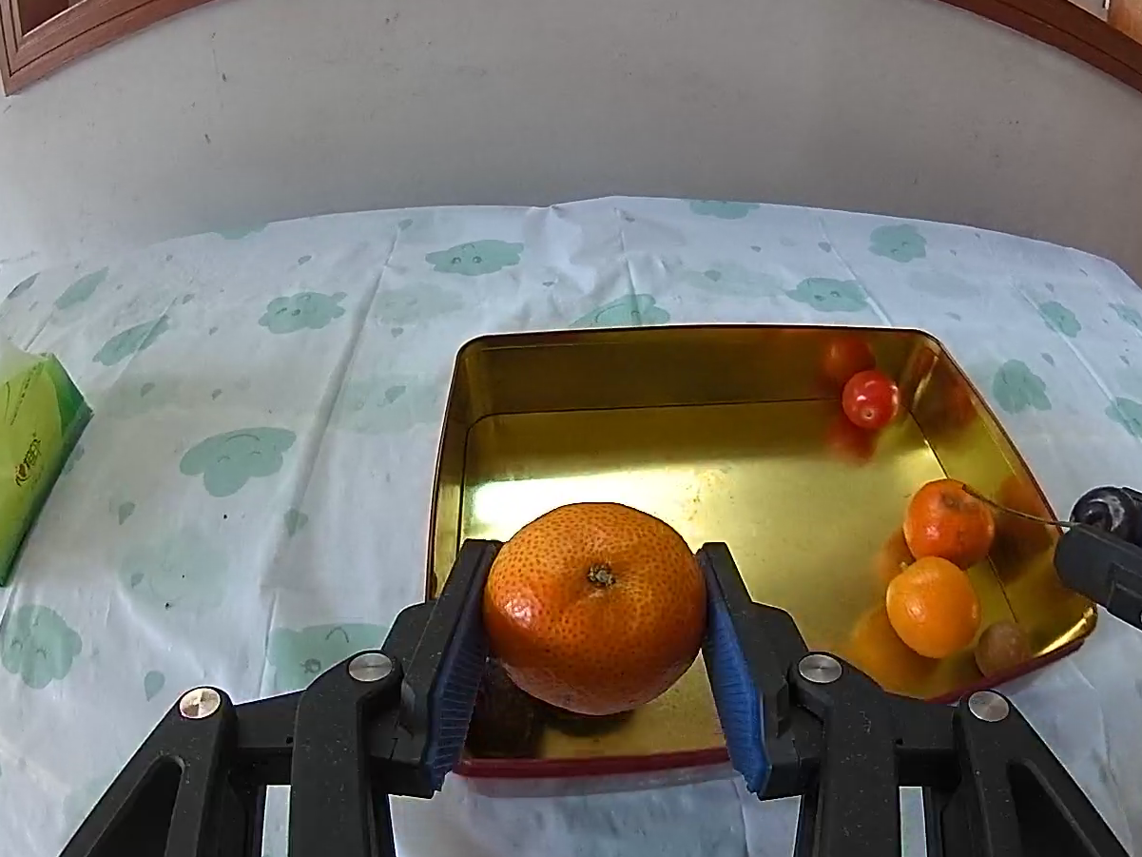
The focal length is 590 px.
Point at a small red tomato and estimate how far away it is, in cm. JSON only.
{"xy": [872, 398], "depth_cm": 26.9}
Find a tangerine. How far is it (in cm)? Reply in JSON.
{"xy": [597, 591], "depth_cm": 9.4}
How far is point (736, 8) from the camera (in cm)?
45.0
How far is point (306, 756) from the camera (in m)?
0.055
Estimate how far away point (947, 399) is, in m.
0.255
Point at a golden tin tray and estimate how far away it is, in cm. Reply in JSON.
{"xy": [719, 432], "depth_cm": 27.9}
